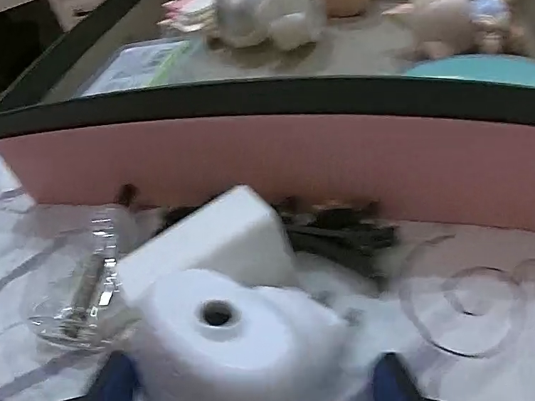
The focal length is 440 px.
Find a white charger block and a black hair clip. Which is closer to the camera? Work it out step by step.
White charger block: pixel (216, 239), depth ≈ 12.4 cm
Black hair clip: pixel (343, 232), depth ≈ 14.8 cm
Compare the depths: 12.4 < 14.8
Answer: white charger block
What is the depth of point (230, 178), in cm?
16.5
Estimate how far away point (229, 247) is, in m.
0.123
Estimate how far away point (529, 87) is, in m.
0.101
